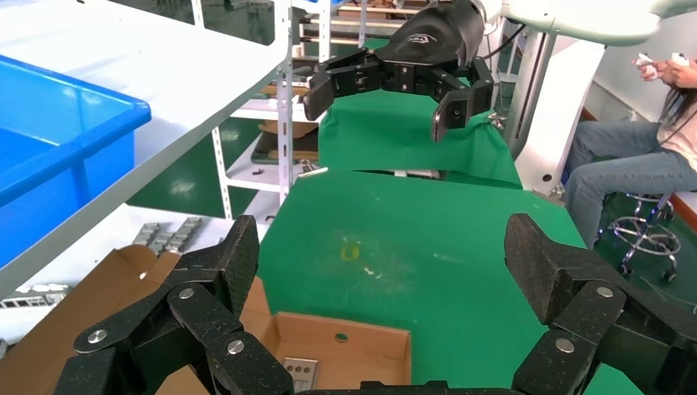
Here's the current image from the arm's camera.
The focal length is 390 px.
Q: Say the depth of the surface at 202,160. (Unit: cm) A rough figure will do.
A: 240
Q: Between the surface at 682,347 and the surface at 537,177, how far is it? (Unit: cm) A rough figure will do.
A: 198
Q: Is the surface at 115,82 nearer to the camera than the surface at 190,63, or the other way round?
A: surface at 115,82
Q: What's the depth of the surface at 454,287 in this frame? (Unit: cm) A rough figure will do.
A: 63
Q: How far apart are the surface at 115,82 and the surface at 202,160 in real space, point to point? (Unit: cm) A rough figure will do.
A: 197
Q: Estimate the camera's range to the surface at 682,347. (Unit: cm) A rough figure will do.
A: 9
Q: How much distance separates the camera from the surface at 537,177? (Unit: cm) A rough figure will do.
A: 188
Q: Say the depth of the surface at 585,30. (Unit: cm) A rough figure will do.
A: 54
